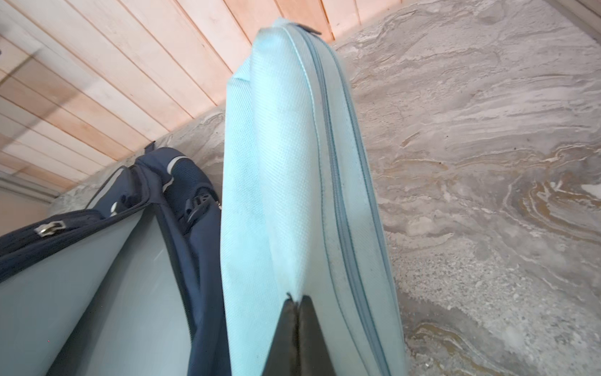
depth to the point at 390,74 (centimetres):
32.0
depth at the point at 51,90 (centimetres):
45.7
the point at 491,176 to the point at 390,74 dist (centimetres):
17.3
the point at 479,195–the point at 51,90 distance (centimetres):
72.5
